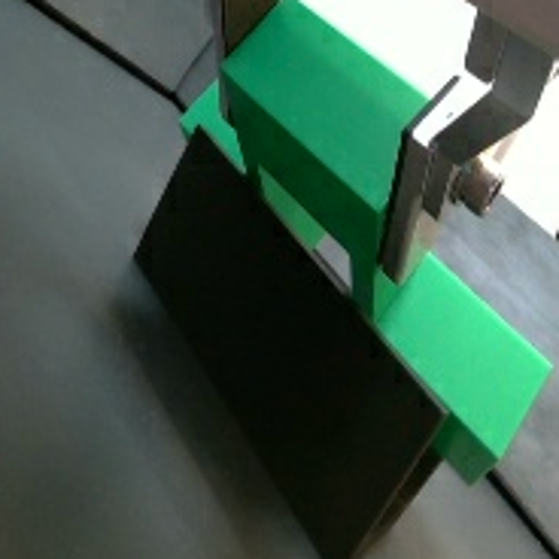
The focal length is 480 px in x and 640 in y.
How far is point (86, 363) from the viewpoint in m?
0.129

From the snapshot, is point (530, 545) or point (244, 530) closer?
point (244, 530)

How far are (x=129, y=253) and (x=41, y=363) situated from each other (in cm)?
7.8

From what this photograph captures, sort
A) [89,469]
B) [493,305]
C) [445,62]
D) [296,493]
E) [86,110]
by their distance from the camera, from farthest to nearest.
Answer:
[445,62] → [493,305] → [86,110] → [296,493] → [89,469]

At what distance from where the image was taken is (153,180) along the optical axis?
0.927ft

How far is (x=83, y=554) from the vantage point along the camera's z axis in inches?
3.58

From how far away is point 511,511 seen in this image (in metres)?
0.317

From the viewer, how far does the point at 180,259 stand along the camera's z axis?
0.181 metres

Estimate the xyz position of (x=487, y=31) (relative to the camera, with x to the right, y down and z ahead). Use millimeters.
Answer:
(40, -36, 90)

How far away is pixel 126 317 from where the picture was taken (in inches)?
6.25

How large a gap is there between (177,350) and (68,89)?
0.622 feet

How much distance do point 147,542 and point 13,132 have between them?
15.3 centimetres

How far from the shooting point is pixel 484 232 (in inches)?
17.12

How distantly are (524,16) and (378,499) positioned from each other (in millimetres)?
104

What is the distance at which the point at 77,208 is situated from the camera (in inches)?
7.42

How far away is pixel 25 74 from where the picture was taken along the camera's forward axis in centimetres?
25.6

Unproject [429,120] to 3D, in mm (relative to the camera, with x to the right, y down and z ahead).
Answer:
(33, -27, 104)

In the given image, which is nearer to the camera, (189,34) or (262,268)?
(262,268)

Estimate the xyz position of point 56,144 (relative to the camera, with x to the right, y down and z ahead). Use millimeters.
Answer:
(-103, -47, 219)

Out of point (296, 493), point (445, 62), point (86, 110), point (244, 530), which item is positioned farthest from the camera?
point (445, 62)

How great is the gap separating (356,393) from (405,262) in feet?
0.113

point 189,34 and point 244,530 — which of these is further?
point 189,34

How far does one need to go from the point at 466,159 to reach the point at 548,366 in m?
0.085
